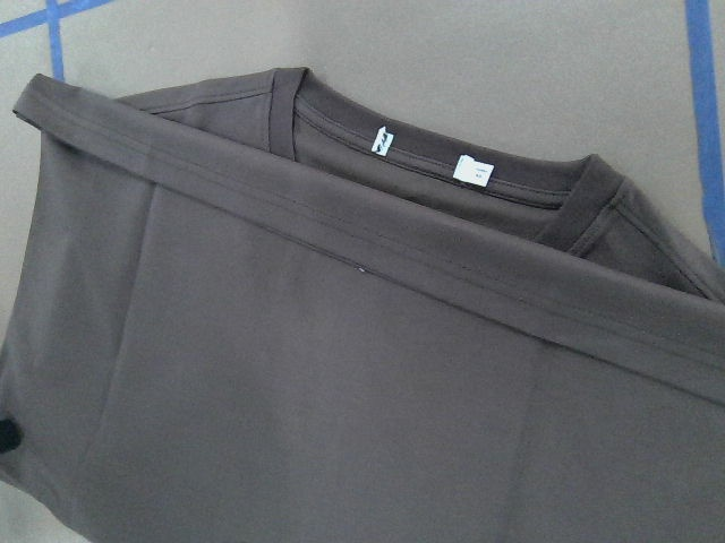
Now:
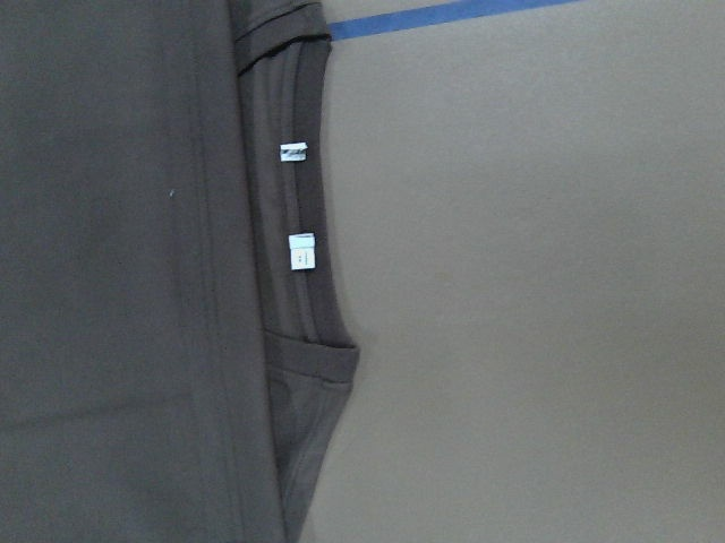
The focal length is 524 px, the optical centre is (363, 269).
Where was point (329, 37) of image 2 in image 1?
out of view
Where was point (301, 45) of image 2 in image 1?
out of view
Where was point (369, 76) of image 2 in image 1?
out of view
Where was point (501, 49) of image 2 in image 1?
out of view
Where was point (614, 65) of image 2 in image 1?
out of view
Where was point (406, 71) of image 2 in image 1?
out of view
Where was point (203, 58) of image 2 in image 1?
out of view
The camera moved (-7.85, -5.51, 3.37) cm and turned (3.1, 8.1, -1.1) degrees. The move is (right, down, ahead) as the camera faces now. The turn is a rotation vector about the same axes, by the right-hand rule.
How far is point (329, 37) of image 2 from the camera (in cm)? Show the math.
Same point in image 1: out of view, so can't triangulate
Depth ≈ 27.8 cm
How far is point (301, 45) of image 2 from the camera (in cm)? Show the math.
Same point in image 1: out of view, so can't triangulate
Depth ≈ 28.0 cm
